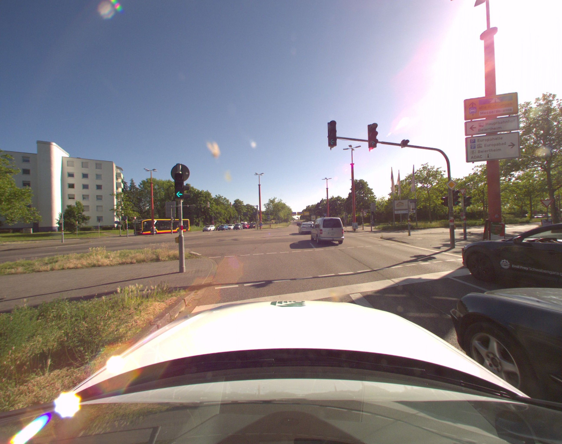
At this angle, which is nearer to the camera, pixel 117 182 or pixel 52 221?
pixel 52 221

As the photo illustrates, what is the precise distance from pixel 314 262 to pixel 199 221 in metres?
66.9

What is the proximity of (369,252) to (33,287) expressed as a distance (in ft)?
38.9

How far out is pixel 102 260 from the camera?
29.0ft

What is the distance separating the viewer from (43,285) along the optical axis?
579 cm

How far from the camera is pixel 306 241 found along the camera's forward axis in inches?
644

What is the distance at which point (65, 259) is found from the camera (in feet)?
30.1

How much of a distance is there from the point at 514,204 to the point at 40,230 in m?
137

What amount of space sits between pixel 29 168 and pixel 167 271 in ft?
234

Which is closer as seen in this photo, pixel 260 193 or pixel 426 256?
pixel 426 256

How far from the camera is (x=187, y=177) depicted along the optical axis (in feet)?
23.1

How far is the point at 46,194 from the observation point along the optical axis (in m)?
47.7

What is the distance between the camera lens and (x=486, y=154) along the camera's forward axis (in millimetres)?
9541

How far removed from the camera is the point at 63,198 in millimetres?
52027

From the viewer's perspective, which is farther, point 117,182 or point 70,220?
point 117,182

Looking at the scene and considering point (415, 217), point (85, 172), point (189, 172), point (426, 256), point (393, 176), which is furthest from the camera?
point (415, 217)

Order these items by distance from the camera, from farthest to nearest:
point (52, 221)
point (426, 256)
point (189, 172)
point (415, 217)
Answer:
1. point (415, 217)
2. point (52, 221)
3. point (426, 256)
4. point (189, 172)

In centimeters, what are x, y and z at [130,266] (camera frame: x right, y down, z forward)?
(-607, 176, 826)

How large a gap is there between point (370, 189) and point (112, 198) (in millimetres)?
73457

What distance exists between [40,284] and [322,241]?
41.3 ft

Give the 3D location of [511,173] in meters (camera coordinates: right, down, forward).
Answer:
(25.05, -5.20, 23.26)

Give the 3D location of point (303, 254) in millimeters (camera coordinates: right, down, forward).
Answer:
(919, 1605, 10197)

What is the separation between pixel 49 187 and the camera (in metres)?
47.9
